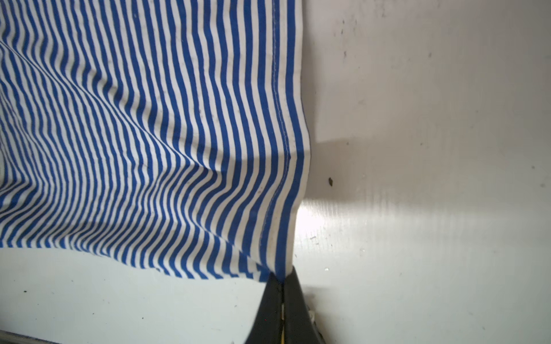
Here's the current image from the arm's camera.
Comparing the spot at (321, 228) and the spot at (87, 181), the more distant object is the spot at (87, 181).
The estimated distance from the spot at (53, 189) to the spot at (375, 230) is 11.2 in.
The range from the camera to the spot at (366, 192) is 4.9 in.
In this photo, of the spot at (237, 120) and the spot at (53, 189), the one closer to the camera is the spot at (237, 120).
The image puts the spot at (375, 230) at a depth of 5.1 in.
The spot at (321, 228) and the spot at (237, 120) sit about 3.6 in from each other.
